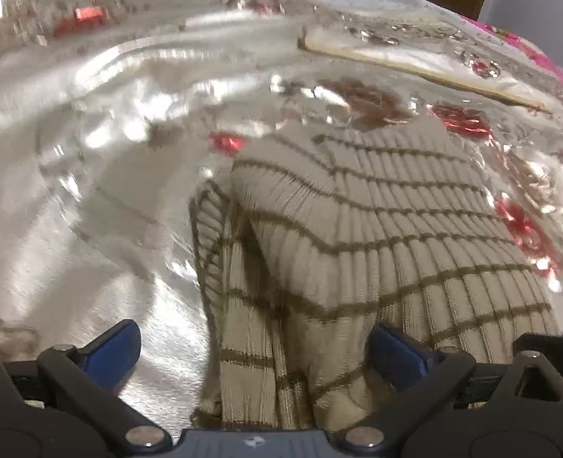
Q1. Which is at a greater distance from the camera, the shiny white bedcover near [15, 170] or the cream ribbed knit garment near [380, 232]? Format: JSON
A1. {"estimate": "shiny white bedcover"}

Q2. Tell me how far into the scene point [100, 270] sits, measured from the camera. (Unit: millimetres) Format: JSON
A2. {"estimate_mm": 177}

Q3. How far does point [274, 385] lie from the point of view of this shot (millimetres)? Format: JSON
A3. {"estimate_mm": 138}

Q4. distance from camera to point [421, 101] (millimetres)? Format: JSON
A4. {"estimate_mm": 402}

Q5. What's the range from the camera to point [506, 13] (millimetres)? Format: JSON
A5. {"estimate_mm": 2133}

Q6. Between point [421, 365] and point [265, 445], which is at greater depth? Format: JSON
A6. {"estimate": "point [421, 365]"}

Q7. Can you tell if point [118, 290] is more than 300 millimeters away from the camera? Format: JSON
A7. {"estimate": false}

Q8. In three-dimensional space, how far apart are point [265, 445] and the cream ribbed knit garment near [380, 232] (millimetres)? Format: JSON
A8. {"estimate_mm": 132}

